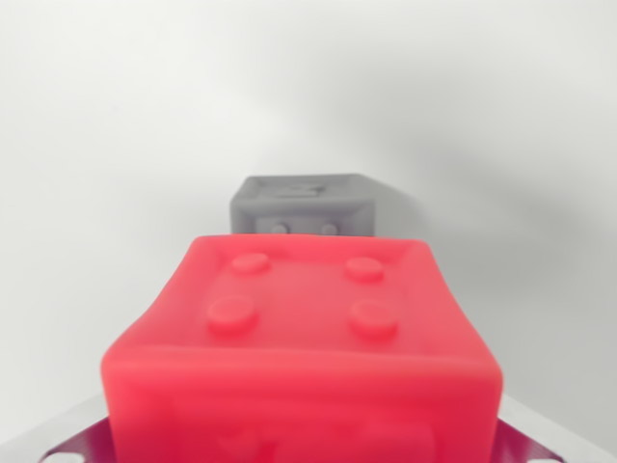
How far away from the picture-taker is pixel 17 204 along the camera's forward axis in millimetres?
238

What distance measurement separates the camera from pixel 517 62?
0.724ft

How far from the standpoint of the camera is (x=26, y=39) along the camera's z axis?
218mm

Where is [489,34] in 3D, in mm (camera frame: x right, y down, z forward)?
(77, -88, 218)

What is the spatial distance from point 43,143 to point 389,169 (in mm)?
163

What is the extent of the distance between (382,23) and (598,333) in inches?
7.49

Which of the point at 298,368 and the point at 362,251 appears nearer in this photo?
the point at 298,368

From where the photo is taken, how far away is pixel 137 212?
239 millimetres

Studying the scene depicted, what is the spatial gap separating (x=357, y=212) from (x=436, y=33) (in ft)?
0.31

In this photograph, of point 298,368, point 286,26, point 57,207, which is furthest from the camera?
point 57,207

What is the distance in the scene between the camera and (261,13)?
215 mm

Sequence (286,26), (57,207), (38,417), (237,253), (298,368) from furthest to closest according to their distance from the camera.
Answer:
(38,417), (57,207), (286,26), (237,253), (298,368)

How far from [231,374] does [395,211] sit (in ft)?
0.59

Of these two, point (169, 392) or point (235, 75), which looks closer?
point (169, 392)

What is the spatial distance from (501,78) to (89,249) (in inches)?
8.37

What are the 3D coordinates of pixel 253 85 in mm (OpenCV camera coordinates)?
(-29, -67, 223)

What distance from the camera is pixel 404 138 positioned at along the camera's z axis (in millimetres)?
230

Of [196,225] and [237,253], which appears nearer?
[237,253]

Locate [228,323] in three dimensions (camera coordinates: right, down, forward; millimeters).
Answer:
(-13, 14, 75)

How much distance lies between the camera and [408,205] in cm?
23.8

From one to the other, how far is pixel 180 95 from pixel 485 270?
17.0 cm

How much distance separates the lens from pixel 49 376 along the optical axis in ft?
0.86

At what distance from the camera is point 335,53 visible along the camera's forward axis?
8.65 inches
